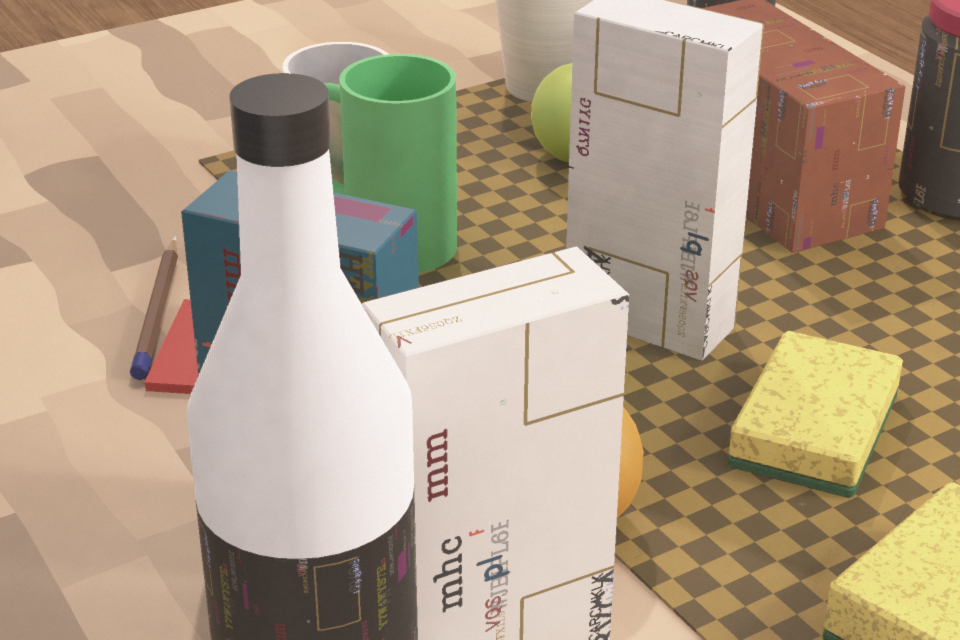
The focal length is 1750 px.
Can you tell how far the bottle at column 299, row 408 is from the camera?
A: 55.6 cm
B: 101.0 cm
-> A
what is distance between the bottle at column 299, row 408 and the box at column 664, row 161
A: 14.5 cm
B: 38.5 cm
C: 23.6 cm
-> B
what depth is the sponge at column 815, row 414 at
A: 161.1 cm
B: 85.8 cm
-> B
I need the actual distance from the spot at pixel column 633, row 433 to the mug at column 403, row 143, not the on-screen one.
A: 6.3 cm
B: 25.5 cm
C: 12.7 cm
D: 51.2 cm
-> B
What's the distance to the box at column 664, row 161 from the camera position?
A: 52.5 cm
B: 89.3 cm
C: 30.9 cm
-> B
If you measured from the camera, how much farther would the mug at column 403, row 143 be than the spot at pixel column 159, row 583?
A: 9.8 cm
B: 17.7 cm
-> B
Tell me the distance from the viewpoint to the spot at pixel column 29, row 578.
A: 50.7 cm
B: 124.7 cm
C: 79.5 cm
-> C
